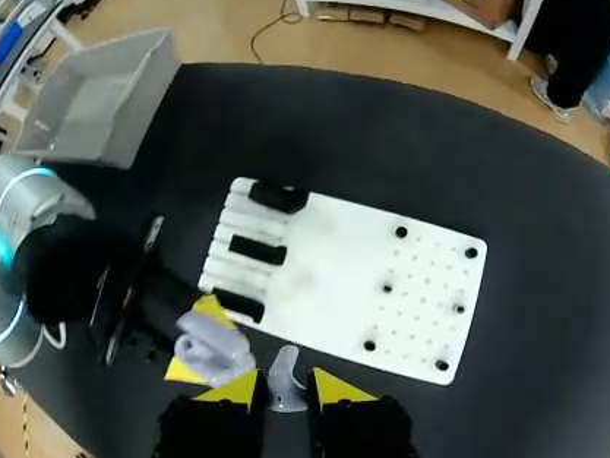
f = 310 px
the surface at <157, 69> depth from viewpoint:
39 cm
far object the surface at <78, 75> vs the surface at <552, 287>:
The surface at <78, 75>
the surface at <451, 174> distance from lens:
32 cm
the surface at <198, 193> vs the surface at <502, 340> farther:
The surface at <198, 193>
